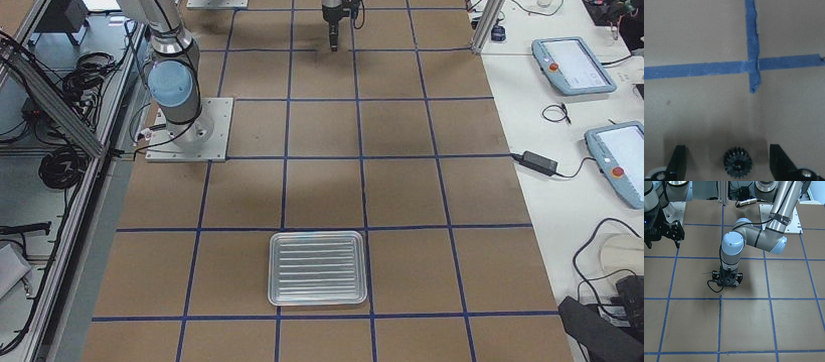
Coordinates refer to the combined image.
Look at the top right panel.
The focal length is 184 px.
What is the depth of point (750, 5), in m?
0.15
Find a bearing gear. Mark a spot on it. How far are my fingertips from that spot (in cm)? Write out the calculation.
Where the fingertips would meet: pixel (727, 152), depth: about 16.0 cm
Bearing gear: pixel (737, 162), depth: about 14.7 cm
Forward = object depth - fingertip depth = 14.7 - 16.0 = -1.3 cm
Right of the fingertips: about 0.7 cm
Down from the fingertips: about 0.3 cm
Total distance = sqrt(forward^2 + right^2 + down^2) = sqrt((-1.3)^2 + 0.7^2 + 0.3^2) = 1.5 cm
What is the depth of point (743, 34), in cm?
14.7
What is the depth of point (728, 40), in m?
0.15
